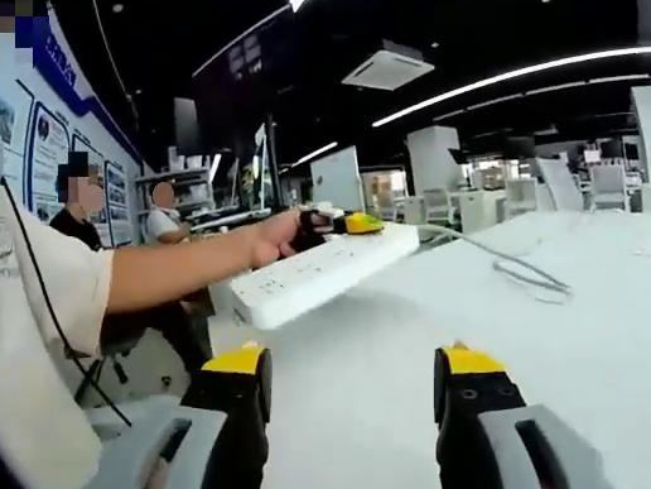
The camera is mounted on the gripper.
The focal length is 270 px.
(1) What's the z-distance of the spot at (x=391, y=340) from the camera? In cm, please.
Solution: Seen from the camera, the spot at (x=391, y=340) lies at a depth of 25.3 centimetres.
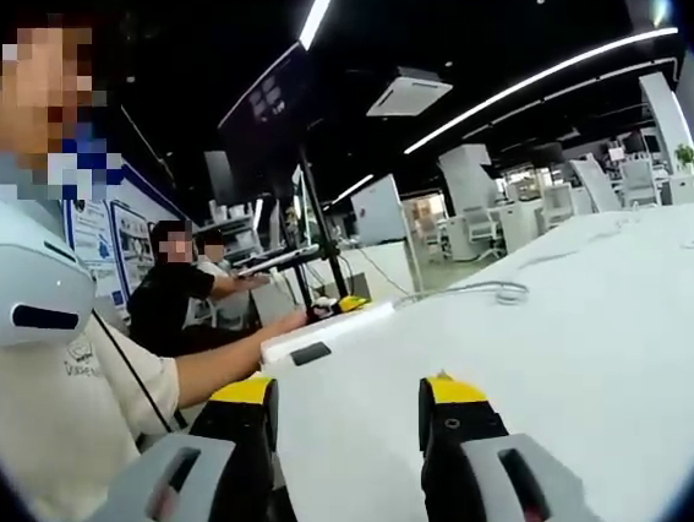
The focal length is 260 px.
(2) What's the z-distance of the spot at (x=351, y=359) from the camera? In cm, please.
Solution: Seen from the camera, the spot at (x=351, y=359) lies at a depth of 29.4 centimetres.
